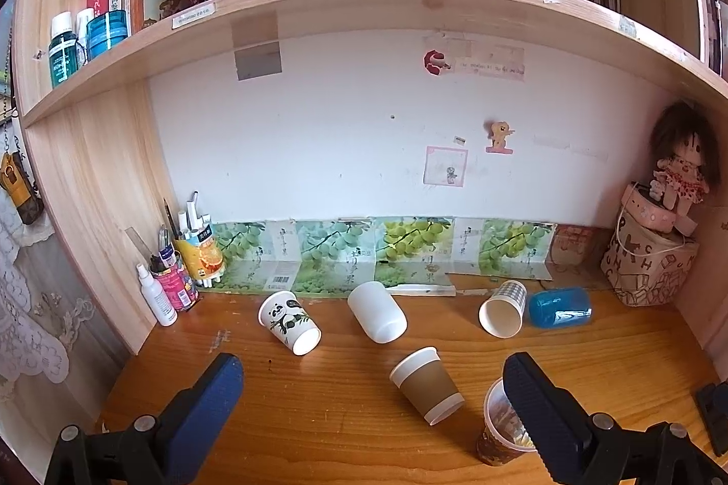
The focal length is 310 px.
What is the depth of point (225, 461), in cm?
31.9
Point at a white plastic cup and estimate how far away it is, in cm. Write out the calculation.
Pixel: (375, 310)
Endpoints: (359, 285), (395, 339)
Apparent span = sqrt((395 - 359)^2 + (339 - 285)^2) = 65 px
Real span: about 10.1 cm
Depth = focal length * real span / apparent span = 310 * 10.1 / 65 = 48.2 cm
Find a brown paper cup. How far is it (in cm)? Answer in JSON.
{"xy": [421, 376], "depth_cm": 35.9}
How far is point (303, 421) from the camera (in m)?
0.375
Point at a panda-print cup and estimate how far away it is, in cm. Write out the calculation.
Pixel: (282, 312)
Endpoints: (266, 298), (314, 346)
Apparent span = sqrt((314 - 266)^2 + (346 - 298)^2) = 68 px
Real span: about 10.4 cm
Depth = focal length * real span / apparent span = 310 * 10.4 / 68 = 47.4 cm
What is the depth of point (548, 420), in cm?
7.2
